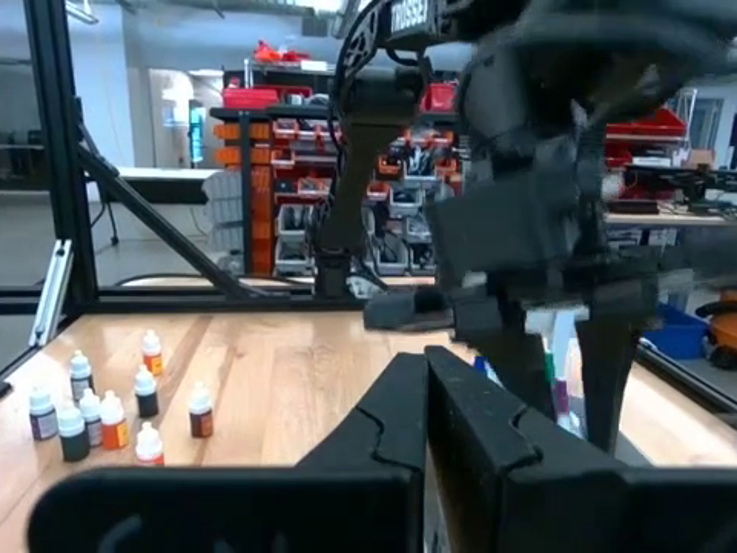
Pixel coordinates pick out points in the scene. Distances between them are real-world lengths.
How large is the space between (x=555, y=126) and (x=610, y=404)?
121mm

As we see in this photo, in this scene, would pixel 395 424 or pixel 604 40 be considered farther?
pixel 604 40

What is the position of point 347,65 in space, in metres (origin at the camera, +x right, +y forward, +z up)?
(-0.020, 0.469, 0.200)

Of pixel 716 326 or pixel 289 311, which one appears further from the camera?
pixel 716 326

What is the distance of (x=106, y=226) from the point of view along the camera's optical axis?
4.768m

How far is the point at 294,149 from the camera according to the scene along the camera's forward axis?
7.742 feet

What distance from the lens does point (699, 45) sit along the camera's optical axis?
0.165m

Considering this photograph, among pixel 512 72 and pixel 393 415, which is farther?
pixel 512 72

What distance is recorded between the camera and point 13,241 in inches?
150.78

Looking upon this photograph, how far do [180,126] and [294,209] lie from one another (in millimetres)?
2850

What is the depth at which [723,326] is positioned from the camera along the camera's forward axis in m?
2.531

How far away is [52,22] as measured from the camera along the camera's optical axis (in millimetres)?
617

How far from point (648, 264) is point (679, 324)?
2.818 m

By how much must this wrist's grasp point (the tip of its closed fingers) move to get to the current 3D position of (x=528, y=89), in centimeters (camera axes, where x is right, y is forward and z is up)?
(5.7, 10.2, 9.9)

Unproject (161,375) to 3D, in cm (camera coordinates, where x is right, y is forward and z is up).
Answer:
(-22.6, 54.5, -10.9)

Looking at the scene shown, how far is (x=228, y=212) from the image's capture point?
271.5 cm

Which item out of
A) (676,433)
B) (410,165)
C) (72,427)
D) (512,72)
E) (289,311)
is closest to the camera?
(512,72)

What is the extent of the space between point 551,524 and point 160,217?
0.726 m

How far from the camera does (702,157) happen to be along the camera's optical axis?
3596mm

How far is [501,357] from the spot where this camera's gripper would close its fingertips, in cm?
12.7

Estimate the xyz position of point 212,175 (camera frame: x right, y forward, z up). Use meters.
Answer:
(-0.828, 2.649, 0.535)

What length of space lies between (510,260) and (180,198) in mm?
3423

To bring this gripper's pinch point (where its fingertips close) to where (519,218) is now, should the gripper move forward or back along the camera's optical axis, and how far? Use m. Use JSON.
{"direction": "forward", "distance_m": 0.061}

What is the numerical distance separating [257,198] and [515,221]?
249.9cm

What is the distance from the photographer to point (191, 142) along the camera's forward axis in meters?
4.686

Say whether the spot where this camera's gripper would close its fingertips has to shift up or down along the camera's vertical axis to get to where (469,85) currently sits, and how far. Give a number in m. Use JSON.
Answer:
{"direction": "up", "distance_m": 0.112}

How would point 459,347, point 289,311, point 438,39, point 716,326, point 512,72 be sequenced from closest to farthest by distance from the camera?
point 512,72 → point 438,39 → point 459,347 → point 289,311 → point 716,326
